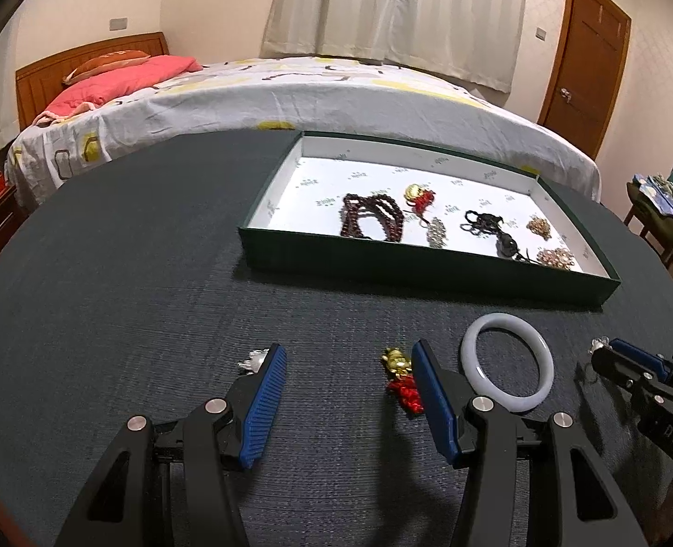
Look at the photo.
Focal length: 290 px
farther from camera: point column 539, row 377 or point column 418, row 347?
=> Point column 539, row 377
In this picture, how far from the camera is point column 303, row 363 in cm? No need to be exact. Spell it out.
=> Fifteen centimetres
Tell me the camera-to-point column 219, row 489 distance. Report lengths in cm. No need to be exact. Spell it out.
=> Five centimetres
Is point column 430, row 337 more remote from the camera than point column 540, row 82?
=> Nope
